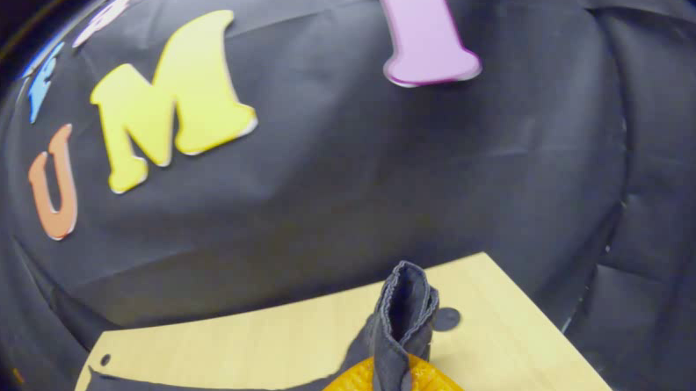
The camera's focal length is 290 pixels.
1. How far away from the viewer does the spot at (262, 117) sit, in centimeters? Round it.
I'd say 40 centimeters.
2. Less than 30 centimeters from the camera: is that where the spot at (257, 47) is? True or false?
false
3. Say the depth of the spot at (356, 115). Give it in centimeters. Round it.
It's about 40 centimeters away.
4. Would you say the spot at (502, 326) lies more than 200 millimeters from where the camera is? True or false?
true
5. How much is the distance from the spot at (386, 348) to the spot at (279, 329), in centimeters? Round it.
They're about 40 centimeters apart.
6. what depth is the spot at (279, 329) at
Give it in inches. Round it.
Its depth is about 17 inches.
